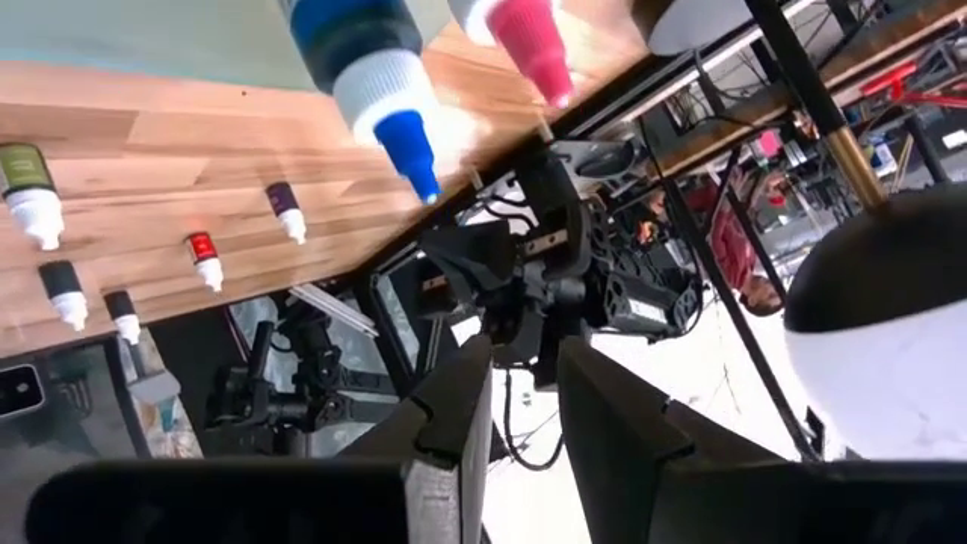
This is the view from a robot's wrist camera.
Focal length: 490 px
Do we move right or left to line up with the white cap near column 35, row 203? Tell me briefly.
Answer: I'm going with left.
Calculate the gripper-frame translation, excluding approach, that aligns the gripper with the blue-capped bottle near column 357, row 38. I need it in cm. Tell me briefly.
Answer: Correction is 4.5 cm to the left and 7.1 cm up.
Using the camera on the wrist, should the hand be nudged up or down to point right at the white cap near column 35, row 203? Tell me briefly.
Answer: In the picture, up.
